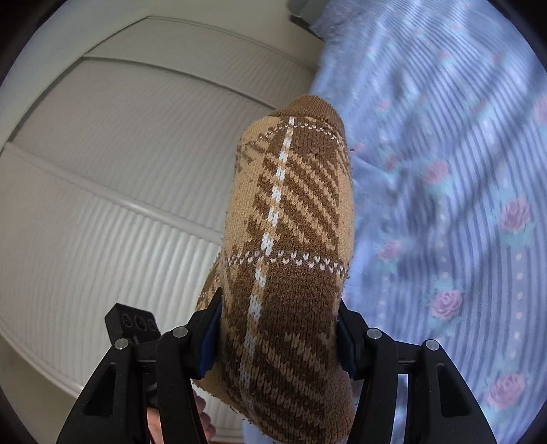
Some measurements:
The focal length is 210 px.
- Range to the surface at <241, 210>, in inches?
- 3.7 in.
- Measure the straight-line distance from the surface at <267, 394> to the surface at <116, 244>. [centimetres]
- 88.7 cm.
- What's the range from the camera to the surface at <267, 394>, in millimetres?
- 68 mm.
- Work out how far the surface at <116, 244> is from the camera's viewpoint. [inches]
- 26.5 in.
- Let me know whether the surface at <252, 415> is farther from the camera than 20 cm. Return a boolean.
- False
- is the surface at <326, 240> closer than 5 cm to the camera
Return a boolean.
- False
